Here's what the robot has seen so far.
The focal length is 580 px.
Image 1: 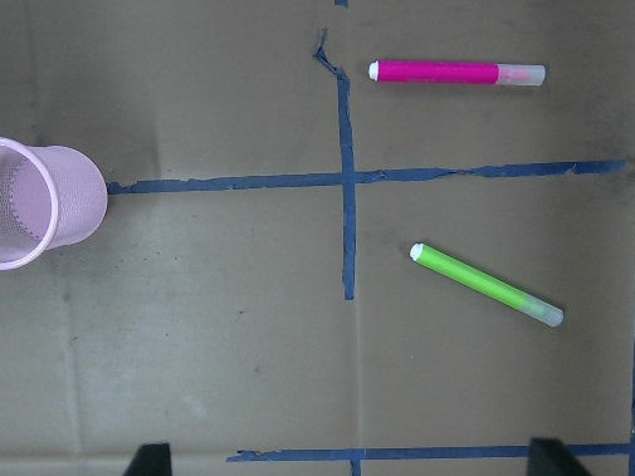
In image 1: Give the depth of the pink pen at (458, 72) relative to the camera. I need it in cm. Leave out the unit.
45.1
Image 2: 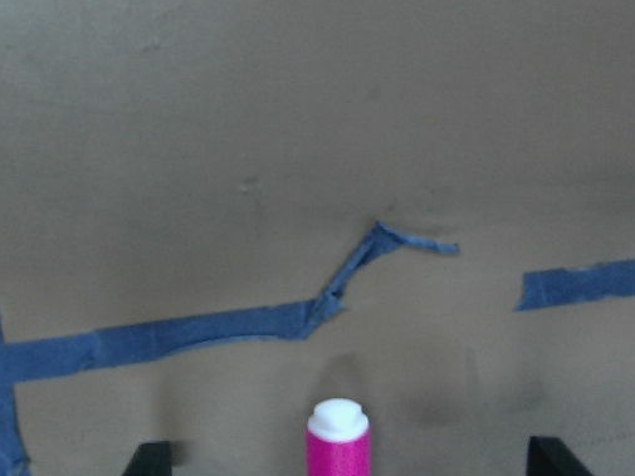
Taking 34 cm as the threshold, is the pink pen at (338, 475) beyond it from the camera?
Nope.
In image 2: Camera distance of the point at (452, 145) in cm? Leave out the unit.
14.7
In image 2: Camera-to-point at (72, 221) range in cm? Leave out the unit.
13.8
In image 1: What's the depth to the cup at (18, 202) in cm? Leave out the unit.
47.6
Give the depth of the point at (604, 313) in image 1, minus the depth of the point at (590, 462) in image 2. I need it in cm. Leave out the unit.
31.9
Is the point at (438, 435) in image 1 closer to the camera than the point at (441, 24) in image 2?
Nope.
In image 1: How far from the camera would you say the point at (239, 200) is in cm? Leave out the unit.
47.9
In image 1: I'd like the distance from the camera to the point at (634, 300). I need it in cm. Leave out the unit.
48.0
